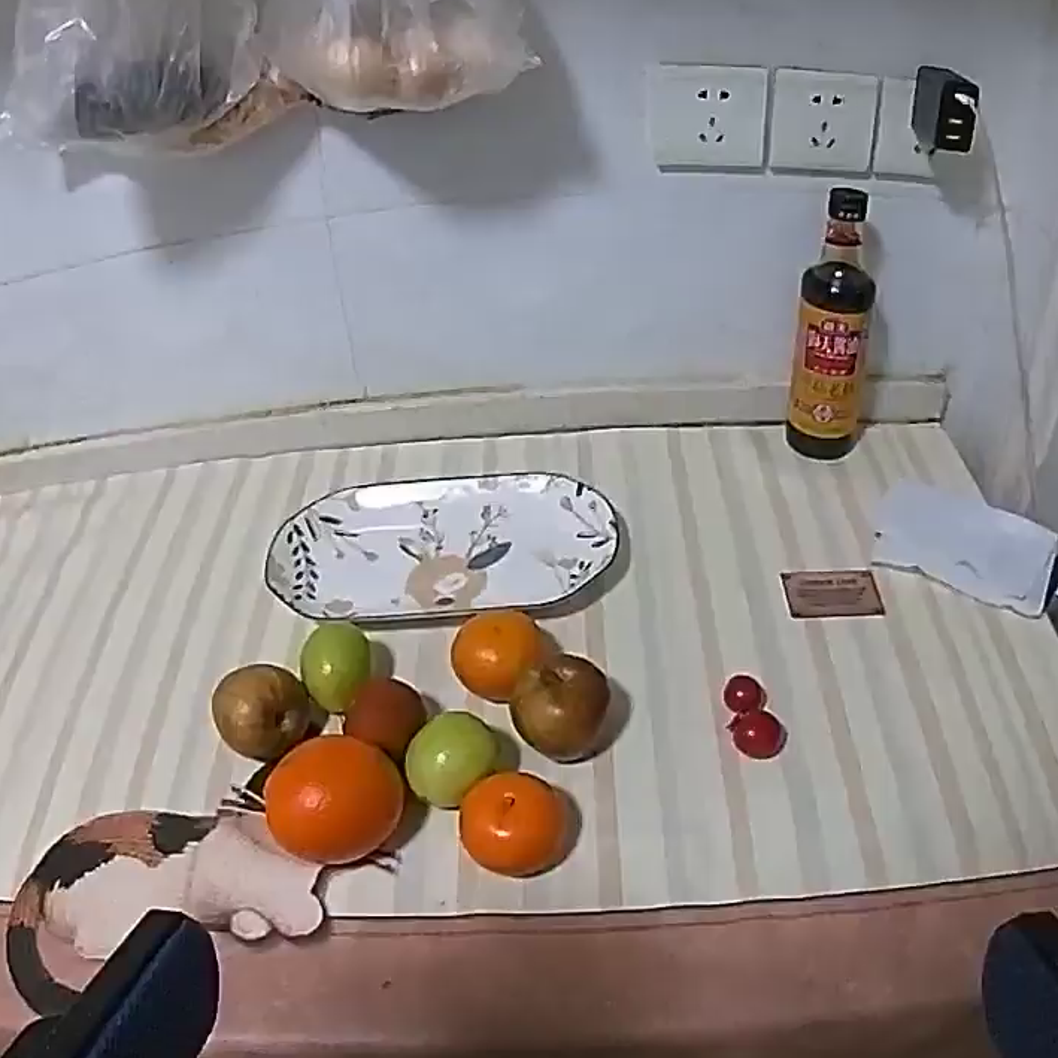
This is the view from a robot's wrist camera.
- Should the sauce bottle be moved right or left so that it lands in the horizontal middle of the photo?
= left
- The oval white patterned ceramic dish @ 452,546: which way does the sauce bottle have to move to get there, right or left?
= left
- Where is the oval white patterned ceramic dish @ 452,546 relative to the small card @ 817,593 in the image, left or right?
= left
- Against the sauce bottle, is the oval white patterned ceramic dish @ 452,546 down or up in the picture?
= down
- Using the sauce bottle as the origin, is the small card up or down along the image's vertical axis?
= down
